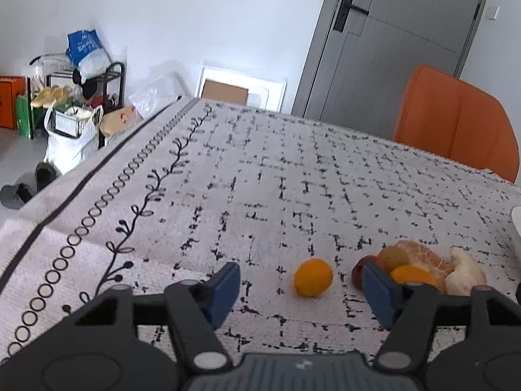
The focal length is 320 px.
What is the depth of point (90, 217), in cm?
18.8
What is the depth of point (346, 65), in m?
1.571
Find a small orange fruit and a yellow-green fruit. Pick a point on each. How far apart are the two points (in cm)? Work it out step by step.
Small orange fruit: at (314, 276), depth ≈ 18.8 cm
Yellow-green fruit: at (391, 257), depth ≈ 22.2 cm
Difference in the image plane ≈ 5.8 cm
Depth difference = 22.2 − 18.8 = 3.4 cm
Total distance = √(difference in the image plane² + depth difference²) = √(5.8² + 3.4²) = 6.7 cm
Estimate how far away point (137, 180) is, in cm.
24.2
